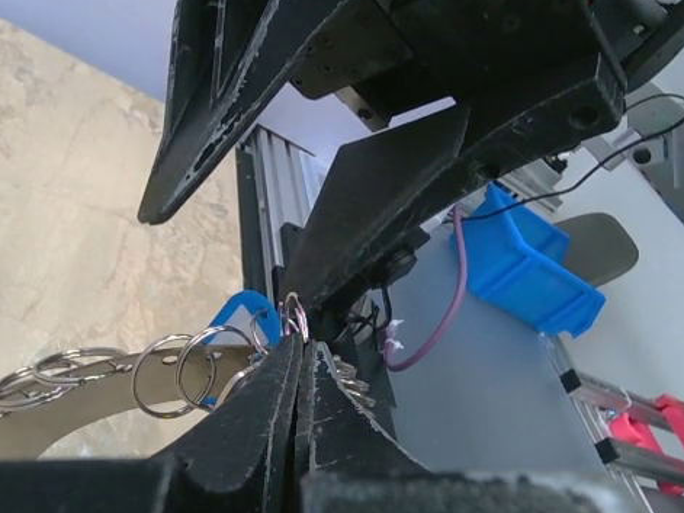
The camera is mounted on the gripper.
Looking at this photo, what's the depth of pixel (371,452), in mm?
77 millimeters

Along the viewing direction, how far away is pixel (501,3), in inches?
6.2 inches

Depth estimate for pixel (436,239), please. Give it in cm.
91.2 centimeters

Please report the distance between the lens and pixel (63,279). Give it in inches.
16.2 inches

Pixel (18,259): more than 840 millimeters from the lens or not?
no

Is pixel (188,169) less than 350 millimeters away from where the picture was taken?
yes

